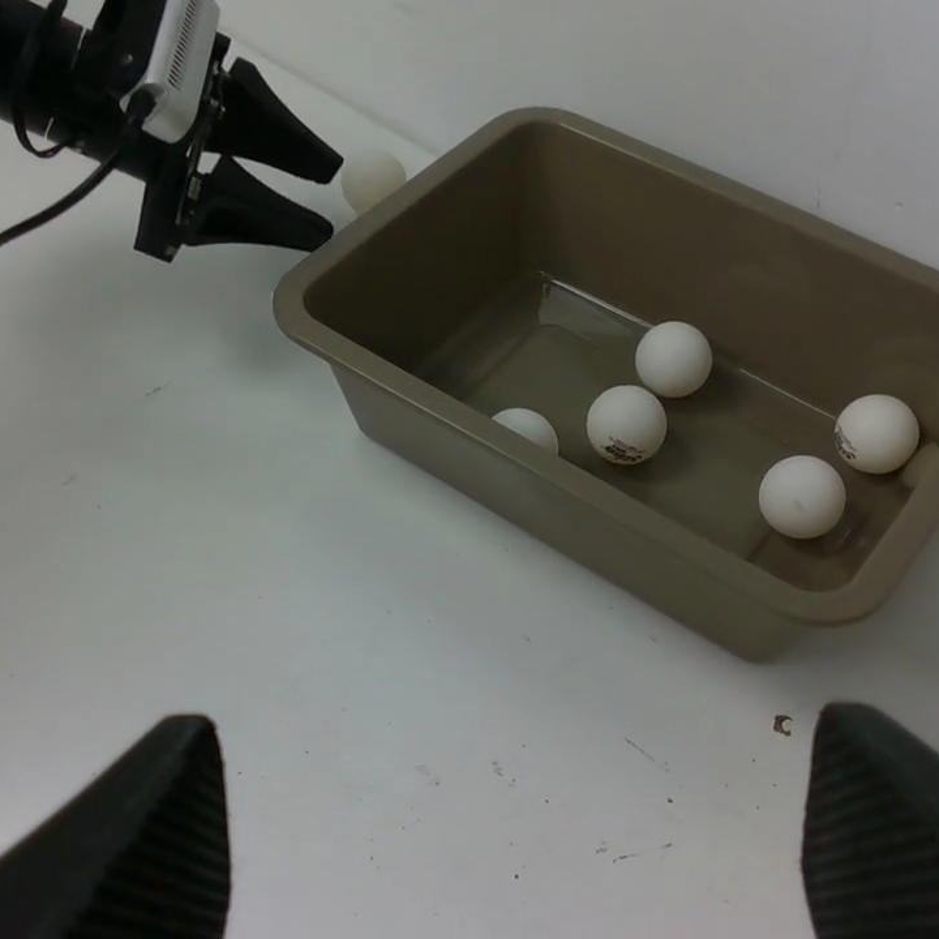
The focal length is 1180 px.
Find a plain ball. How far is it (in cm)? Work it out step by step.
Location: (627, 412)
Edges: (587, 430), (666, 420)
Size in the image = √((666 - 587)² + (430 - 420)²) = 80 px
Actual size ≈ 4.0 cm
Depth = focal length · actual size / size in the image = 1180 · 4.0 / 80 = 59.0 cm
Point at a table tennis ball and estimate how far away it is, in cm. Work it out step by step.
Location: (801, 491)
Edges: (759, 497), (845, 497)
Size in the image = 845 - 759 = 86 px
Actual size ≈ 3.9 cm
Depth = focal length · actual size / size in the image = 1180 · 3.9 / 86 = 53.5 cm
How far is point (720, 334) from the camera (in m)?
0.658
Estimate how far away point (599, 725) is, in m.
0.516
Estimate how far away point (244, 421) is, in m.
0.634
